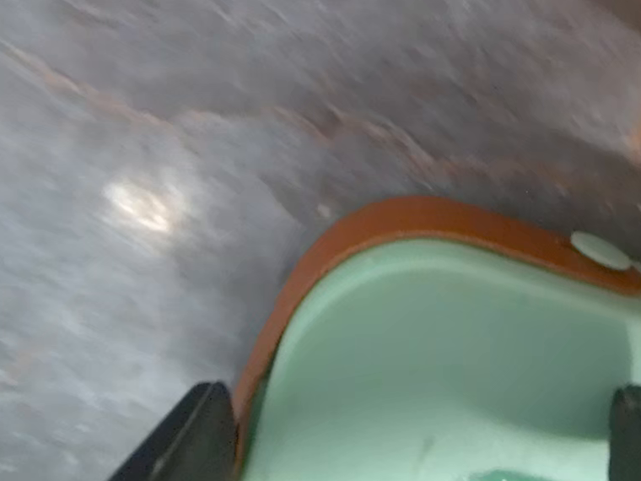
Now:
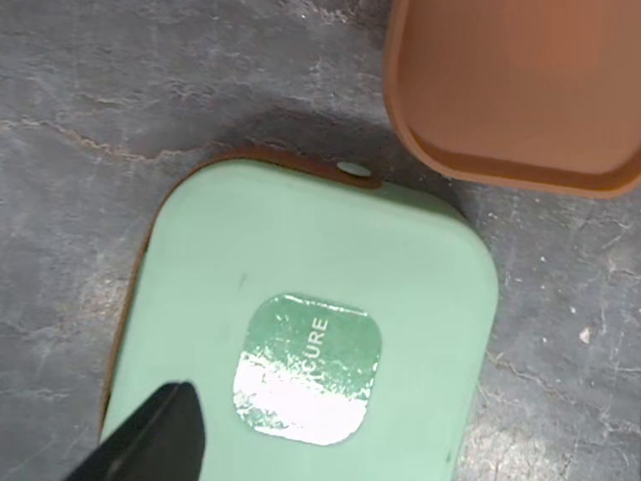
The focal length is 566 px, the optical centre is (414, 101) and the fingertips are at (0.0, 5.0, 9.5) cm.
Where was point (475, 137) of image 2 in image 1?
out of view
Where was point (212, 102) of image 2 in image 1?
[278, 40]
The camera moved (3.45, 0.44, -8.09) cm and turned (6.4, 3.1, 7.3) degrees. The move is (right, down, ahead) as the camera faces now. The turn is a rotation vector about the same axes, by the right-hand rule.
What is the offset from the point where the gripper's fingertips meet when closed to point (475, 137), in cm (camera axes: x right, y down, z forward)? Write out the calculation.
Same point in image 1: out of view, so can't triangulate
Depth by eye ~ 17.4 cm
Right of the camera = (x - centre x) * depth / focal length = (475 - 414) * 17.4 / 566 = 1.9 cm
Down from the camera = (y - centre y) * depth / focal length = (137 - 101) * 17.4 / 566 = 1.1 cm
Offset = (right, down, depth) - fingertips = (1.9, 1.1, 17.4) - (0.0, 5.0, 9.5) = (1.9, -3.9, 7.9) cm
Would the fingertips close on that exact spot? no
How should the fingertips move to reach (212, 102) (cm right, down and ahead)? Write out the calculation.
Same point in image 1: (278, 40)
Lens distortion: small
With the camera's turn undone = (278, 40) rotated by (-6.4, -3.1, -7.3) degrees = (243, 123)
Disparity in x = 243 - 212 = 31 px
Pixels from centre = 243 - 414 = -171 px
Depth = (focal length * move right - pixels from centre * move ahead) / disparity = (566 * 3.45 - (-171) * (-8.09)) / 31 = (1952.7 - 1383.39) / 31 = 569.31 / 31 = 18.4 cm
Right of the camera = (x - centre x) * depth / focal length = (212 - 414) * 18.4 / 566 = -6.6 cm
Down from the camera = (y - centre y) * depth / focal length = (102 - 101) * 18.4 / 566 = 0.0 cm
Offset = (right, down, depth) - fingertips = (-6.6, 0.0, 18.4) - (0.0, 5.0, 9.5) = (-6.6, -5.0, 8.9) cm
Would the fingertips close on that exact spot? no
